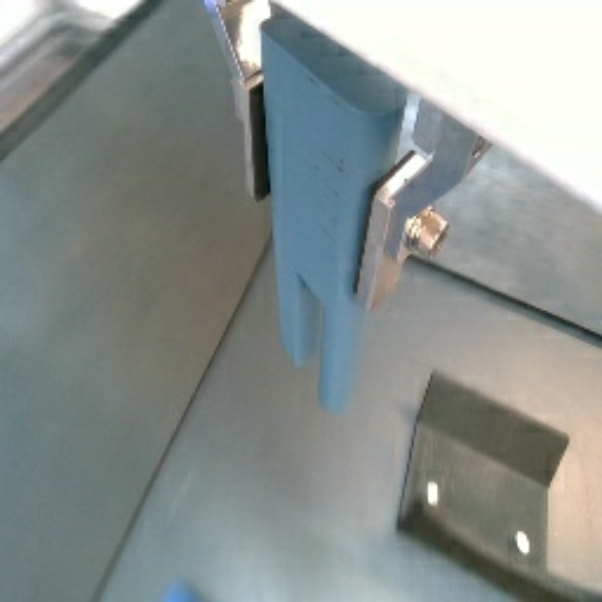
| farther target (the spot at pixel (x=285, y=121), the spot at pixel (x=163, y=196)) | The spot at pixel (x=163, y=196). |
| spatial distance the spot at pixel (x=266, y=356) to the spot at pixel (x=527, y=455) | 25.2 centimetres. |
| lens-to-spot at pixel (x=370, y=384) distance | 37.4 centimetres. |
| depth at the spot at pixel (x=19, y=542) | 25.8 centimetres. |
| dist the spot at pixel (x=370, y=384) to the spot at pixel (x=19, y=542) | 30.2 centimetres. |
